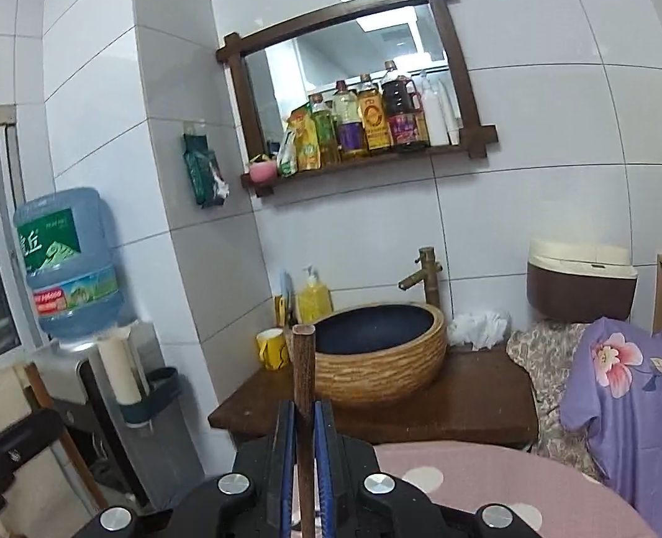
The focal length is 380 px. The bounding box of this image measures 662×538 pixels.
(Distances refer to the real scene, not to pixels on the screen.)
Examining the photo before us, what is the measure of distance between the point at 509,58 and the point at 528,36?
0.338 ft

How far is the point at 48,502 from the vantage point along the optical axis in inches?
30.13

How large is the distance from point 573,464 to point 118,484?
45.33 inches

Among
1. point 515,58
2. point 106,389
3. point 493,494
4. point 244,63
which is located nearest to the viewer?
point 493,494

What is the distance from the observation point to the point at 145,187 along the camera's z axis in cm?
87.4

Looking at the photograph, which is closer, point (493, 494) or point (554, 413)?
point (493, 494)

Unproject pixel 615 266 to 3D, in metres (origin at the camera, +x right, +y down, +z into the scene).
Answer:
(0.683, -0.029, 0.733)

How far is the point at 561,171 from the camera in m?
0.907

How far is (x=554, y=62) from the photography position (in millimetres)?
830

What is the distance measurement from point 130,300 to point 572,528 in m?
1.145

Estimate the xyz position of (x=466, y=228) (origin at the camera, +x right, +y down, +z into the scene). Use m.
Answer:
(0.384, -0.120, 1.041)

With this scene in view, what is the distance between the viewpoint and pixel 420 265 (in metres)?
1.108

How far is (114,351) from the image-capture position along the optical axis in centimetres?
74.7

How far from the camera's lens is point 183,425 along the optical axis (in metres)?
1.021

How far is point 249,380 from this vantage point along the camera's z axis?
107.7cm

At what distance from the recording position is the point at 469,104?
36.28 inches

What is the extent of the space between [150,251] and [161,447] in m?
0.554

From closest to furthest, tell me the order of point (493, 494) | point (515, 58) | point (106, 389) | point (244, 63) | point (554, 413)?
point (493, 494) < point (554, 413) < point (106, 389) < point (515, 58) < point (244, 63)

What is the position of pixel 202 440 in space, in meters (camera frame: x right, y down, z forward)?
(-0.387, 0.516, 1.027)

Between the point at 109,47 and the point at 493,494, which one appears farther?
the point at 109,47

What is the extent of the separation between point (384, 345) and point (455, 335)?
8.17 inches

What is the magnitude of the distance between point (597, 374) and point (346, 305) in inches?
31.02
